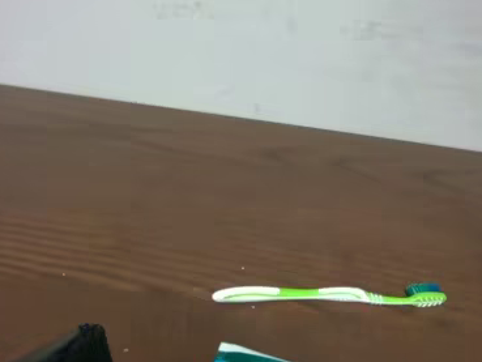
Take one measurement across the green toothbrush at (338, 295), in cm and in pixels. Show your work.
Actual size ≈ 18.8 cm
Edges: (213, 295), (444, 295)
Size in pixels = 444 − 213 = 231 px
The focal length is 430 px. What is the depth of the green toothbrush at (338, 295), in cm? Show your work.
Distance = focal length × actual size ÷ size in pixels = 430 × 18.8 ÷ 231 = 35.0 cm
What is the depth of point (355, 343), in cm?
30.4
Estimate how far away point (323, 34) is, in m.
0.543
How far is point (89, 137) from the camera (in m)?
0.502
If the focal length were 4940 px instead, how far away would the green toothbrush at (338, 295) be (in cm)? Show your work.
Distance = focal length × actual size ÷ size in pixels = 4940 × 18.8 ÷ 231 = 402.0 cm
